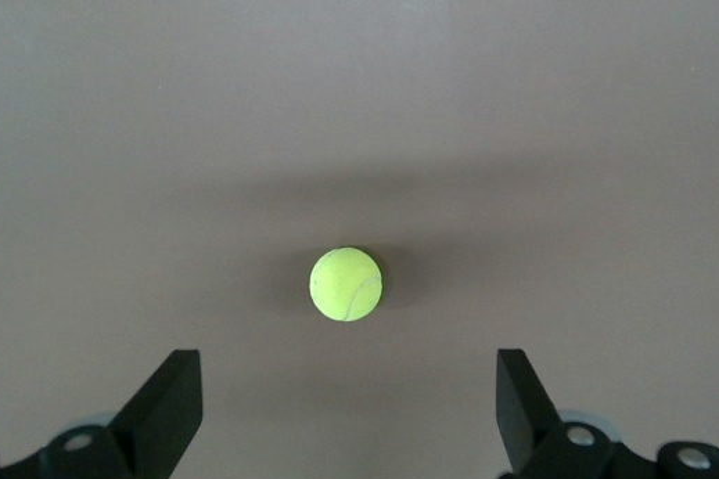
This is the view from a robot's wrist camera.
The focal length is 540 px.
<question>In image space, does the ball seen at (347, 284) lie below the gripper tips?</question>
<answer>no</answer>
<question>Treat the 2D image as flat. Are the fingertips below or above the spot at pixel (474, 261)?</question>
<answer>below</answer>
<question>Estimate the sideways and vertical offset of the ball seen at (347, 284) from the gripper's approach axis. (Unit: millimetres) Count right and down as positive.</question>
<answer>[-22, 72]</answer>
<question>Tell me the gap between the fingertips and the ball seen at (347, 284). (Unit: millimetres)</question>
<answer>308</answer>
